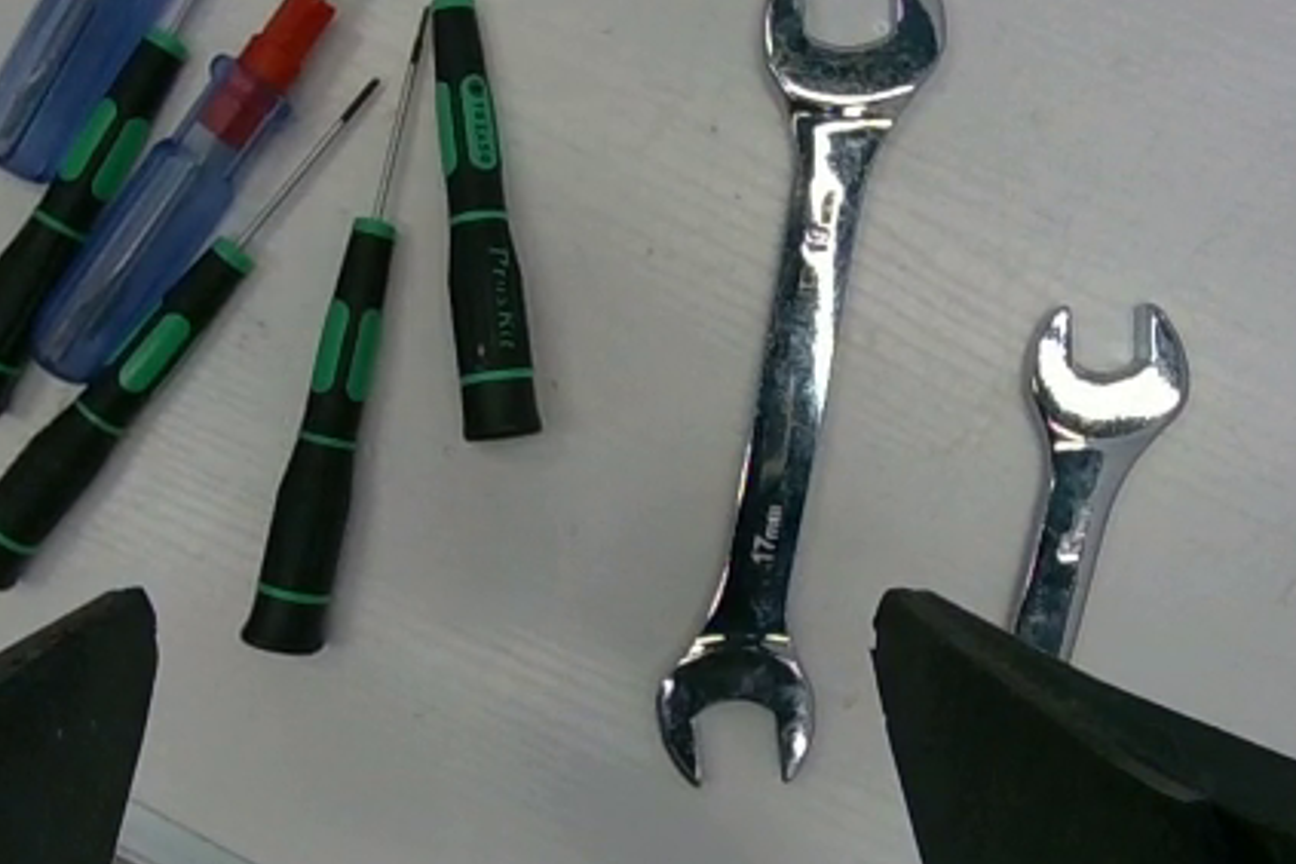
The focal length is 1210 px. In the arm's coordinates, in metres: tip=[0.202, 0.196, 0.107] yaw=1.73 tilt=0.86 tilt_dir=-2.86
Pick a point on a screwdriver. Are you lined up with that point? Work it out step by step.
Screwdriver: pixel (56, 470)
Spot straight below the gripper: (591, 541)
Error right in the picture ~ -0.120 m
Error up in the picture ~ 0.017 m
Picture right, in the arm's axes = (cos(yaw), sin(yaw)) = (cos(1.73), sin(1.73)) = (-0.159, 0.987)
Picture up, in the arm's axes = (-sin(yaw), cos(yaw)) = (-0.987, -0.159)
Move = error right * picture right + error up * picture up = -0.120 * (-0.159, 0.987) + 0.017 * (-0.987, -0.159) = (0.002, -0.121) m
New position = tip + move = (0.202, 0.196) + (0.002, -0.121) = (0.204, 0.075) m
Length of the move = sqrt(0.002**2 + (-0.121)**2) = 0.121 m
Lined up (within 0.02 m)? 0.121 >= 0.02, so no
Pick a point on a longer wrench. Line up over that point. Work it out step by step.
Longer wrench: pixel (847, 96)
Spot straight below the gripper: (591, 541)
Error right in the picture ~ 0.057 m
Error up in the picture ~ 0.095 m
Picture right, in the arm's axes = (cos(yaw), sin(yaw)) = (cos(1.73), sin(1.73)) = (-0.159, 0.987)
Picture up, in the arm's axes = (-sin(yaw), cos(yaw)) = (-0.987, -0.159)
Move = error right * picture right + error up * picture up = 0.057 * (-0.159, 0.987) + 0.095 * (-0.987, -0.159) = (-0.103, 0.041) m
New position = tip + move = (0.202, 0.196) + (-0.103, 0.041) = (0.099, 0.237) m
Length of the move = sqrt((-0.103)**2 + 0.041**2) = 0.111 m
Lined up already (within 0.02 m)? 0.111 >= 0.02, so no
